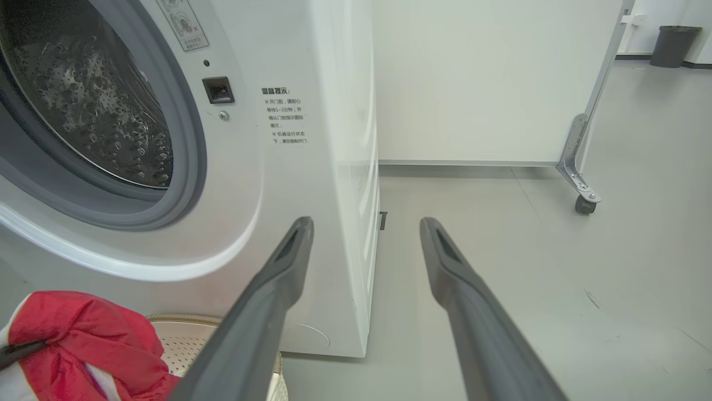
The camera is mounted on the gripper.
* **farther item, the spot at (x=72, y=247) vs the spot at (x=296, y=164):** The spot at (x=72, y=247).
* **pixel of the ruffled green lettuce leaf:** Not in view.
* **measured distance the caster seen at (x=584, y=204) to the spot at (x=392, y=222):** 515mm.
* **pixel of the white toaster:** Not in frame.
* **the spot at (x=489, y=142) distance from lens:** 828mm.
